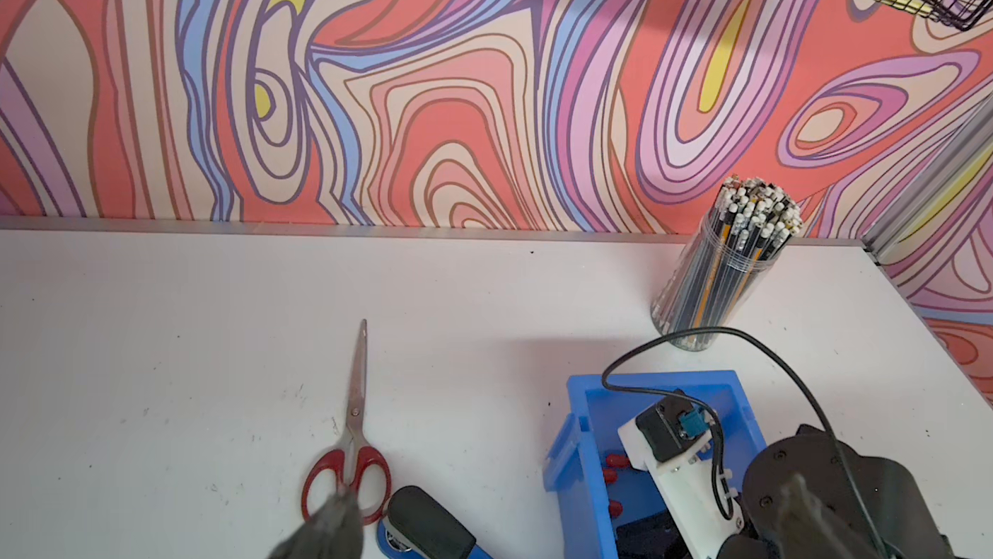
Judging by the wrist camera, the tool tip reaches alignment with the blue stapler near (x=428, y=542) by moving down.
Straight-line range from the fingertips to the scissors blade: 16 in.
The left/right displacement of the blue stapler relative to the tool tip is 4 in to the left.
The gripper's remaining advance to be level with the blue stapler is 5 in.
